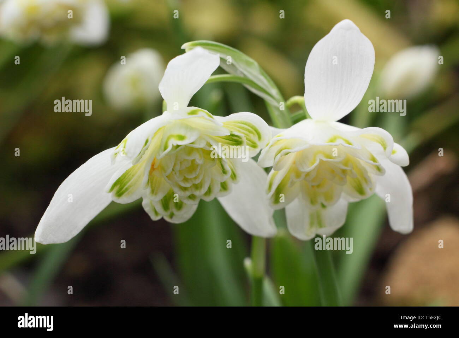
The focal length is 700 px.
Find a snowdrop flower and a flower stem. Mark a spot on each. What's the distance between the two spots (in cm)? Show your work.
Snowdrop flower: at (171, 163), depth ≈ 11.1 cm
Flower stem: at (258, 270), depth ≈ 13.1 cm
Offset across the image ≈ 2.5 cm
Depth offset = 13.1 - 11.1 = 2.0 cm
Straight-line distance = √(offset across the image² + depth offset²) = √(2.5² + 2.0²) = 3.2 cm
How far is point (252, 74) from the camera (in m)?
0.117
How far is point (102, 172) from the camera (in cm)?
11.8
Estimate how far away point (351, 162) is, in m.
0.114
